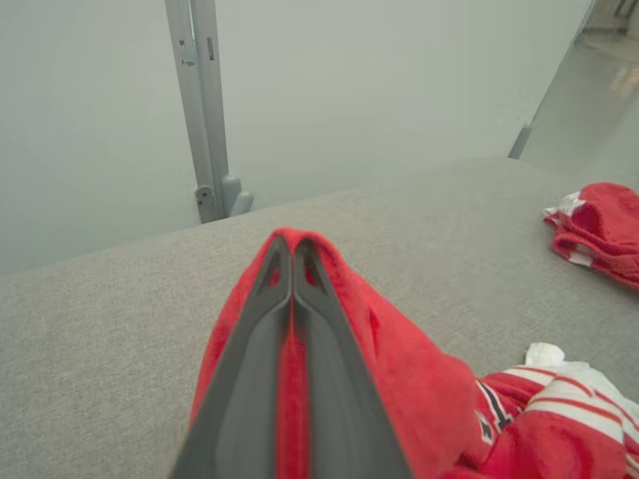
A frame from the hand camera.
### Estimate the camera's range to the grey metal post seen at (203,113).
It's roughly 51.9 cm from the lens.

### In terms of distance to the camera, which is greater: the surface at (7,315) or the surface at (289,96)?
The farther one is the surface at (289,96).

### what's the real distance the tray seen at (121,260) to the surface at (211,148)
I can't tell, because I don't see any tray.

